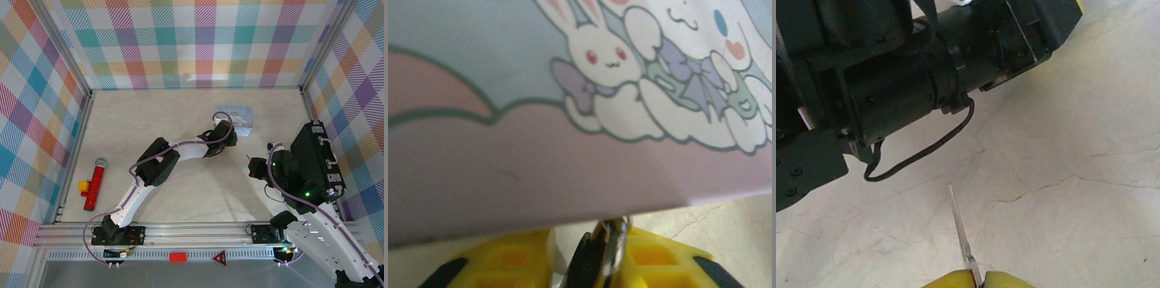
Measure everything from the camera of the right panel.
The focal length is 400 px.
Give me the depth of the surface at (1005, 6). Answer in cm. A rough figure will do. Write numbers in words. twenty-four centimetres
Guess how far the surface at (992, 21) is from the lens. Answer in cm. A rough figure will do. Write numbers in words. twenty-five centimetres
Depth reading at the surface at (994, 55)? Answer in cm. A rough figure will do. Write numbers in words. twenty-five centimetres
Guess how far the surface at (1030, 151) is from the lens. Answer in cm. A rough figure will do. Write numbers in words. thirty-two centimetres
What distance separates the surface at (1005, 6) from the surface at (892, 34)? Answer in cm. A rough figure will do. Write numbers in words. nine centimetres
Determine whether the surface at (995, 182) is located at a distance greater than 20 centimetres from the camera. yes
